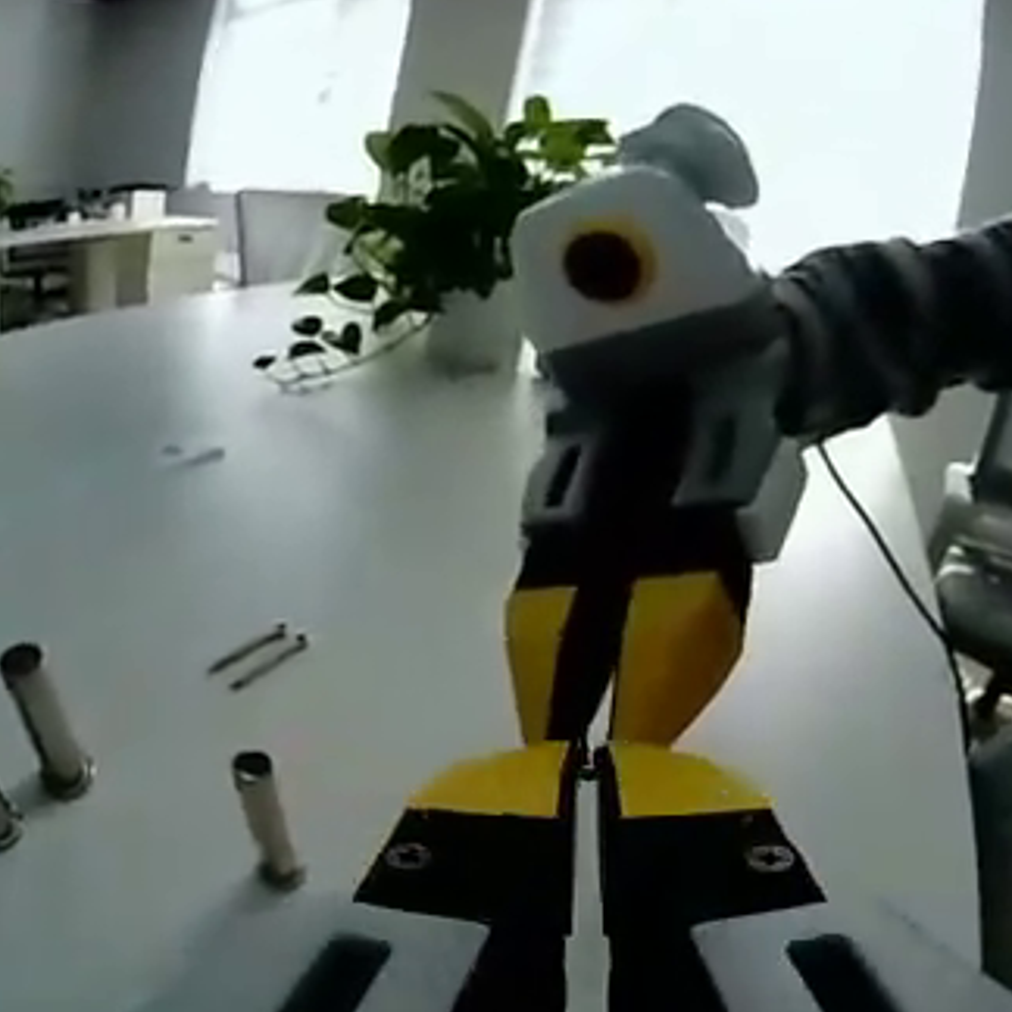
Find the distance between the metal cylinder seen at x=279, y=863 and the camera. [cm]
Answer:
18.1
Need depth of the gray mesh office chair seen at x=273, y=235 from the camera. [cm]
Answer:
154.8
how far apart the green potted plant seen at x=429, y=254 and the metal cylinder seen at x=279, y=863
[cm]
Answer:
69.6
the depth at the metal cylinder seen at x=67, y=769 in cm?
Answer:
18.3
